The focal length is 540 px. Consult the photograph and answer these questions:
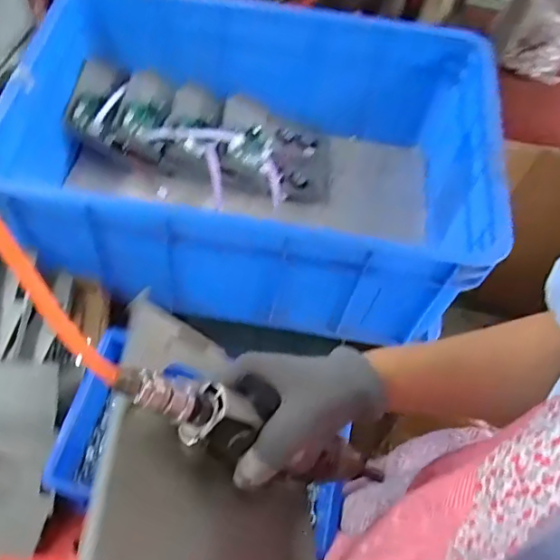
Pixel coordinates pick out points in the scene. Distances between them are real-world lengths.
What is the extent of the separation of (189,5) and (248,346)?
0.492 metres

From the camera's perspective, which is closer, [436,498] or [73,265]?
[436,498]

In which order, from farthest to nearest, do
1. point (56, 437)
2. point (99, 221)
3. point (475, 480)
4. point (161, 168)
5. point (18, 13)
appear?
point (18, 13) > point (161, 168) > point (99, 221) > point (56, 437) > point (475, 480)

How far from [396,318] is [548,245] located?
2.205 ft

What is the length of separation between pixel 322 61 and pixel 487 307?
0.826 metres

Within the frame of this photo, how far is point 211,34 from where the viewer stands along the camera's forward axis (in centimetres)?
87.2

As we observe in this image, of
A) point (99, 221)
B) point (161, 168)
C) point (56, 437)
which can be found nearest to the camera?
point (56, 437)

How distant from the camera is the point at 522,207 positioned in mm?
1192

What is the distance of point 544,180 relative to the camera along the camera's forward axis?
1.138 meters

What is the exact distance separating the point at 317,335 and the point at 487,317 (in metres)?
0.860

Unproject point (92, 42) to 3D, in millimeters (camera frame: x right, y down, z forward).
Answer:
(-282, -345, 846)

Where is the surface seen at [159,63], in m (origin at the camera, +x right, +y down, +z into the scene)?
(-0.193, -0.328, 0.895)

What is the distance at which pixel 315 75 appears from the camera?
2.993 ft

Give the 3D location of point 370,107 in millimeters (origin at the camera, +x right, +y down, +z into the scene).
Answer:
(135, -261, 932)

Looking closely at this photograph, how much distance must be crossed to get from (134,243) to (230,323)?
176mm

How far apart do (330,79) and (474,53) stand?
0.200m

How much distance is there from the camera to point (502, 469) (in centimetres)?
24.6

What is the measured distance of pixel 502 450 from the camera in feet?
0.835

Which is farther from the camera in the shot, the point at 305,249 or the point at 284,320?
the point at 284,320

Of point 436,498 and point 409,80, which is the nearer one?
point 436,498

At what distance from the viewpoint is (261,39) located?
878 millimetres

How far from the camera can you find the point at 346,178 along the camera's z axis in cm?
90.2

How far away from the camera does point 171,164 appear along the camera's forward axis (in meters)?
0.849
